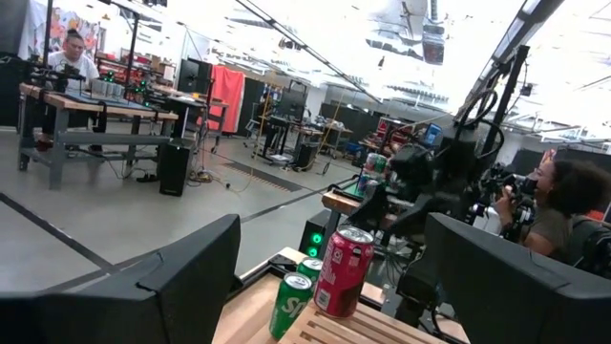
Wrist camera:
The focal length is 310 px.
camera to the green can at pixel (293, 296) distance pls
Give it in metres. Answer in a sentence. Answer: The camera sees the green can at pixel (293, 296) at a depth of 0.581 metres.
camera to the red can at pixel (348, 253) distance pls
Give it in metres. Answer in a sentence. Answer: The camera sees the red can at pixel (348, 253) at a depth of 0.425 metres.
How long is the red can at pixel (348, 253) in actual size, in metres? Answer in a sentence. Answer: At full length, the red can at pixel (348, 253) measures close to 0.127 metres.
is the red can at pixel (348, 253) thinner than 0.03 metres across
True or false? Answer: false
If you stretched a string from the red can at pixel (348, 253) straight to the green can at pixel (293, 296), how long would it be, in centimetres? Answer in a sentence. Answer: The red can at pixel (348, 253) and the green can at pixel (293, 296) are 21.4 centimetres apart.
